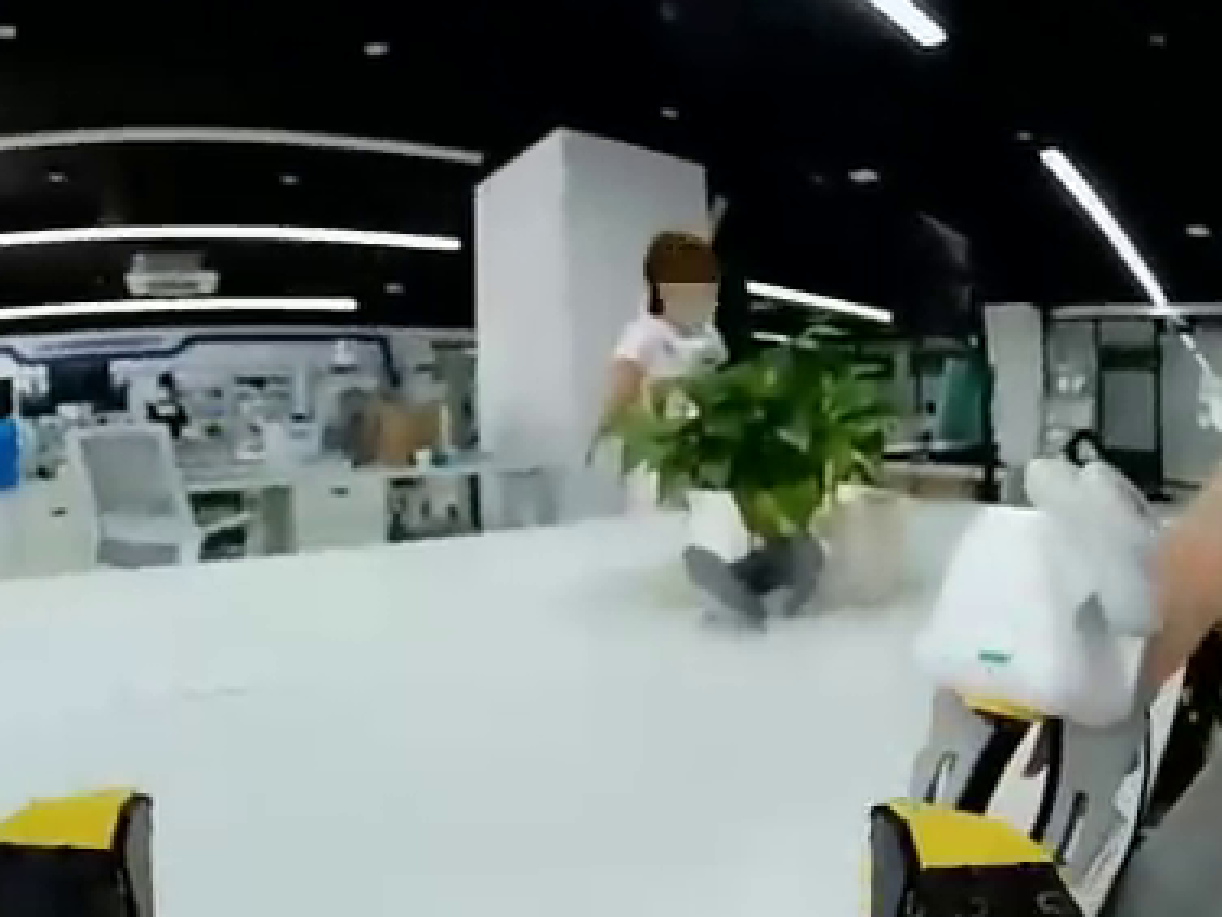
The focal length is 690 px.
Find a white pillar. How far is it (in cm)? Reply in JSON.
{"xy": [570, 212], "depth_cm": 314.9}
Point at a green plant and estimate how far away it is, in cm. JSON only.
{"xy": [788, 424], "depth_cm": 73.6}
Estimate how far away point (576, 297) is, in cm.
318.4
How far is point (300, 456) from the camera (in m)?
3.324
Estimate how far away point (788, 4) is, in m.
2.040
